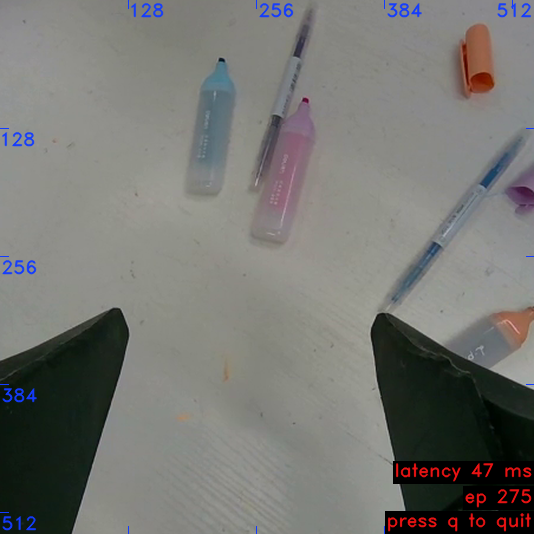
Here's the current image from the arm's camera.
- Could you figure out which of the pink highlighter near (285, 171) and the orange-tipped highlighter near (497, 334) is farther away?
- the pink highlighter
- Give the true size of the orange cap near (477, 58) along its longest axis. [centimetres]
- roughly 4cm
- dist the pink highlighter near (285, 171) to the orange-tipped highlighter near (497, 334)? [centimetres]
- roughly 16cm
